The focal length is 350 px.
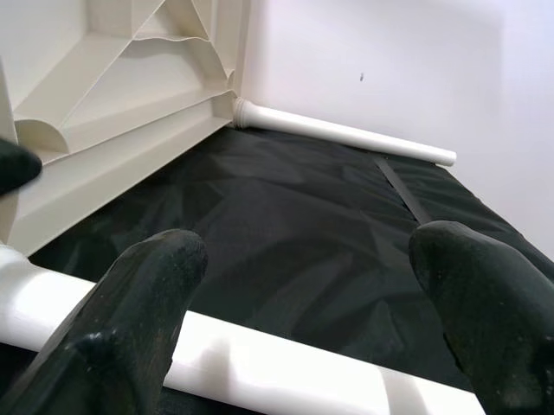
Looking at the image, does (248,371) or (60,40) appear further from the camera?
(60,40)

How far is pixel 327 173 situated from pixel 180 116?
0.188 metres

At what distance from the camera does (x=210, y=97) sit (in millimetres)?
456

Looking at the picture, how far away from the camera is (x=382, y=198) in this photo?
0.384 meters

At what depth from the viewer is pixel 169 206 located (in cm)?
28.5

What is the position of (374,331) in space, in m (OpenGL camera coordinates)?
(0.052, -0.073, -0.186)

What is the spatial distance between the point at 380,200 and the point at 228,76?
12.74 inches

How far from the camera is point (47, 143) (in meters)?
0.192

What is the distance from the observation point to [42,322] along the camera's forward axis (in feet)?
0.448

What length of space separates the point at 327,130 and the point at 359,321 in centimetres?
42.0

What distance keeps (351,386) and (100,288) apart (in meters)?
0.116

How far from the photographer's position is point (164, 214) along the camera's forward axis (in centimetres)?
27.0

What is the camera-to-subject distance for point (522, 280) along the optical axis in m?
0.065

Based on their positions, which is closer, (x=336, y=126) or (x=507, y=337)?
(x=507, y=337)

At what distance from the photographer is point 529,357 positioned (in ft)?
0.189

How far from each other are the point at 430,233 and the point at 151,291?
0.071 metres

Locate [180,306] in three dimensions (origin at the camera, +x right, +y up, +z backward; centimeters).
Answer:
(-2.4, -2.7, -8.4)

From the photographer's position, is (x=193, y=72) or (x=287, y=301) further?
(x=193, y=72)

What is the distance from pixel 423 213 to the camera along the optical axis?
14.25 inches

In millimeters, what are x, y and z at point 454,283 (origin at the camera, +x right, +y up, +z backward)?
(41, -20, -79)

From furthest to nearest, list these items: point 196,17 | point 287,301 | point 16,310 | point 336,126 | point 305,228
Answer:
1. point 336,126
2. point 196,17
3. point 305,228
4. point 287,301
5. point 16,310

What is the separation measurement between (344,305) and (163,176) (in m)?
0.219

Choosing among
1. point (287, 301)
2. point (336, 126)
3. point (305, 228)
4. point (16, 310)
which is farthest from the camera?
point (336, 126)
